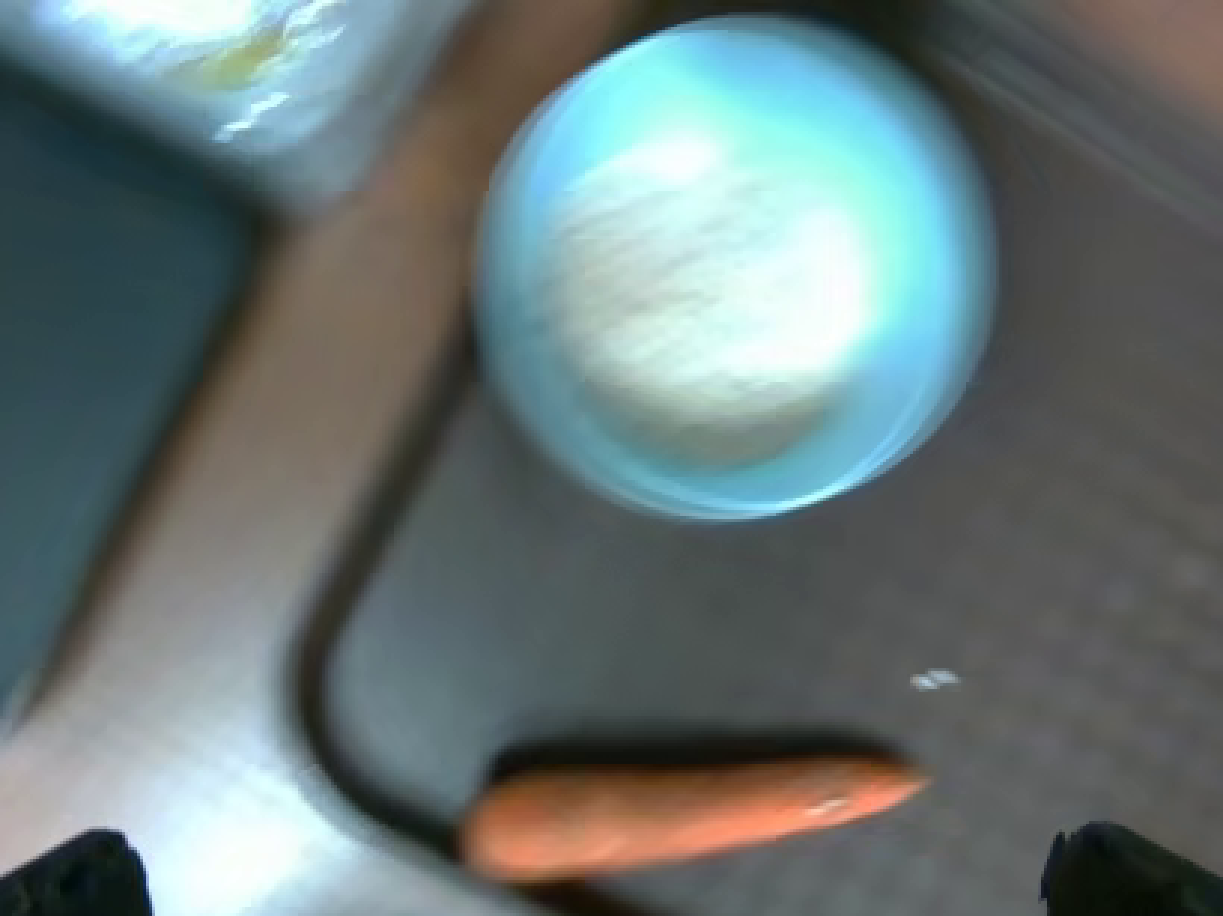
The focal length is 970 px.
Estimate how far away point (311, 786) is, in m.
0.278
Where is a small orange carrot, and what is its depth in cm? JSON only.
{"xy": [595, 819], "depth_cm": 26.1}
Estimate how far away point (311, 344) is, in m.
0.273
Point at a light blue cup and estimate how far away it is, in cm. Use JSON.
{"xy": [768, 85], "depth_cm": 25.1}
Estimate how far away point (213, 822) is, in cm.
27.8
